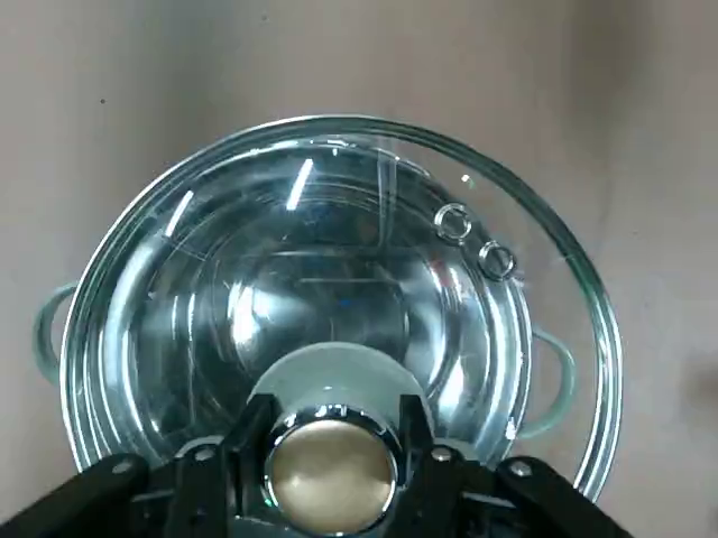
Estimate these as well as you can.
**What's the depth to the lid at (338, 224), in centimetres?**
Approximately 21.9 cm.

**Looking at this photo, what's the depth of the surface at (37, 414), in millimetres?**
Approximately 360 mm.

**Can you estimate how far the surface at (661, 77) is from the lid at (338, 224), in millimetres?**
Approximately 334 mm.

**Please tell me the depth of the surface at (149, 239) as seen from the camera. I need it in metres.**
Approximately 0.189 m.

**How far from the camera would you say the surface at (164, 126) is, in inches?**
Approximately 13.4 in.

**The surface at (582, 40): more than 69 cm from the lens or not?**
No.

